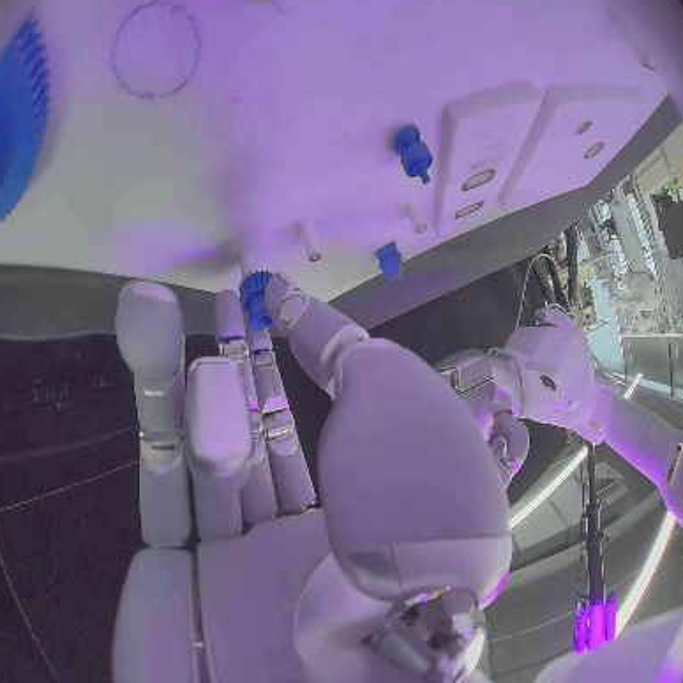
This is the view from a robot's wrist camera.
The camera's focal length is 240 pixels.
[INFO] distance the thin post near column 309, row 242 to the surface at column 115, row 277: 10.9 cm
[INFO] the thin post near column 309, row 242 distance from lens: 13.0 cm
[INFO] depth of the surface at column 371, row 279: 28.3 cm
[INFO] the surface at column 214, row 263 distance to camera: 12.6 cm
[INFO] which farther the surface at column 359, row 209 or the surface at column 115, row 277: the surface at column 359, row 209
